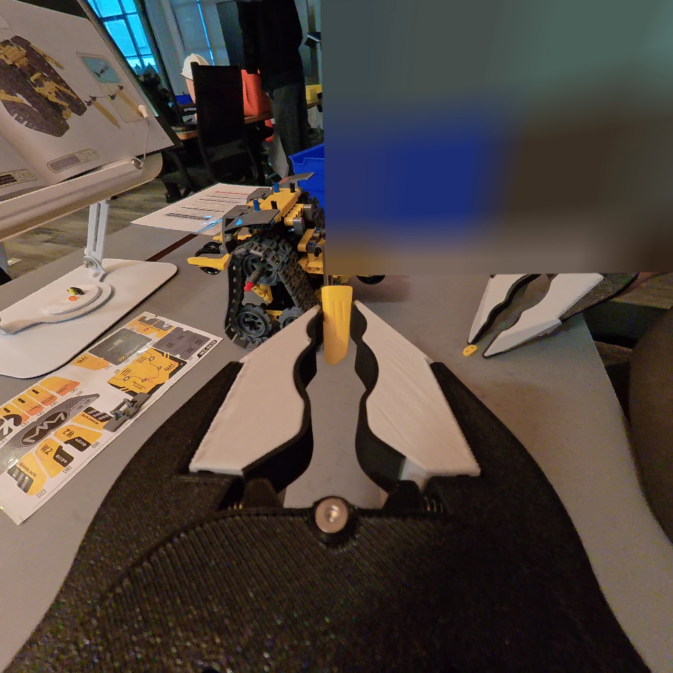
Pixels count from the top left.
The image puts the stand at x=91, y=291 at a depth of 36.8 centimetres.
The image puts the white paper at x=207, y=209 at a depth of 61.5 centimetres.
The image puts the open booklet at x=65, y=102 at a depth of 26.9 centimetres.
